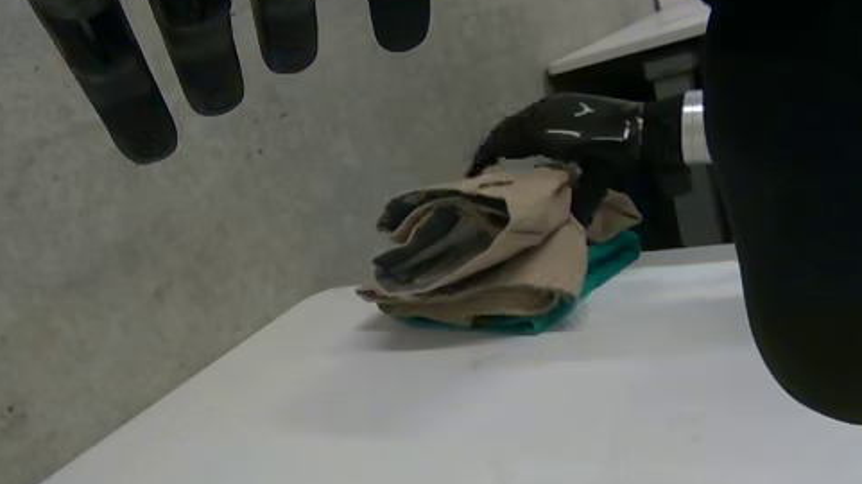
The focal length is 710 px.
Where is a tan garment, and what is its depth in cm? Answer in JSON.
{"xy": [488, 244], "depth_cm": 61.6}
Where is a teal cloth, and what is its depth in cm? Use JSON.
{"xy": [612, 257], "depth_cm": 70.9}
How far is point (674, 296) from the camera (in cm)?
62.1
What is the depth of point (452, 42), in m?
1.370
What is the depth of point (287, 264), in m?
0.977
